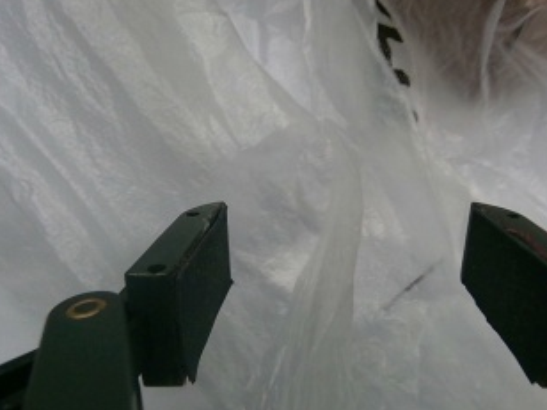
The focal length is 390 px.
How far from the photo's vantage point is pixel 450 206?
156mm

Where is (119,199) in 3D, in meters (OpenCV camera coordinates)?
(-0.055, -0.002, 0.146)

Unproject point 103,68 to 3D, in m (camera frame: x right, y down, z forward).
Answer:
(-0.067, -0.055, 0.161)

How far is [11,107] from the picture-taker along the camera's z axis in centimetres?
15.8

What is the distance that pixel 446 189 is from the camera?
0.516ft

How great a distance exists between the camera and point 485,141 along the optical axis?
6.66 inches

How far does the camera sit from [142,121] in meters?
0.155

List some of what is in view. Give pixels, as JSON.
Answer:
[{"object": "bag", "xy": [334, 199]}]

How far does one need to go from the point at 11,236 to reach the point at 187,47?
100 mm

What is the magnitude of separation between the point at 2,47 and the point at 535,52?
0.232 m

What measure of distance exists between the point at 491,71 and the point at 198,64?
132 mm

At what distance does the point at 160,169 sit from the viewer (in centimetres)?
15.1

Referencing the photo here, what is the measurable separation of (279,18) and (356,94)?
0.161 ft

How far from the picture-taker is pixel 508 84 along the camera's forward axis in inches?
6.72

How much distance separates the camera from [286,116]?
153 millimetres
